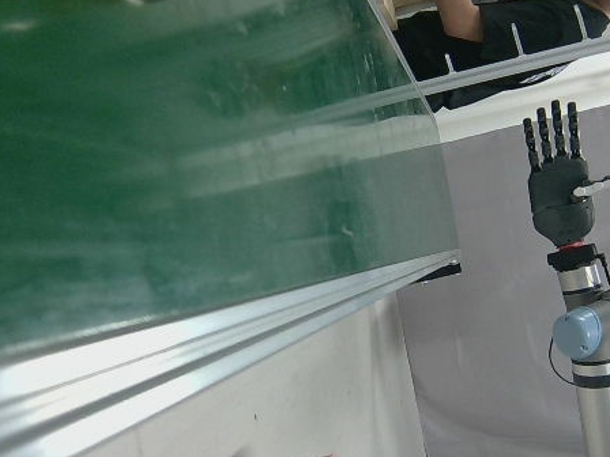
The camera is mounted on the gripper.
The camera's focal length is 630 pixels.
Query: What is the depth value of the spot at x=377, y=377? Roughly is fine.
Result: around 121 cm
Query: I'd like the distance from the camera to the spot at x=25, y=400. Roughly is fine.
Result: around 10 cm
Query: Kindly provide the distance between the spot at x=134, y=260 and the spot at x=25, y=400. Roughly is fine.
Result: around 4 cm
